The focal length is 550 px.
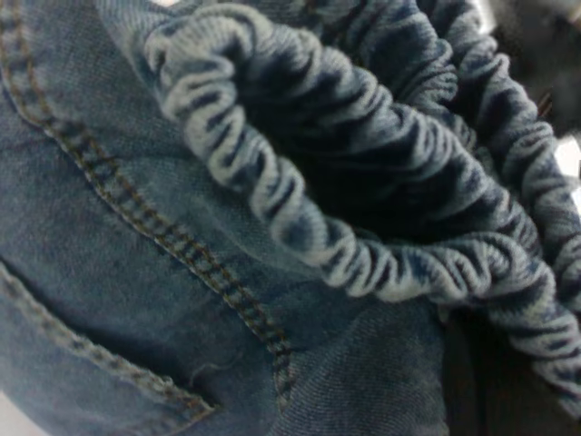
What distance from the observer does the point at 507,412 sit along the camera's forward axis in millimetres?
87
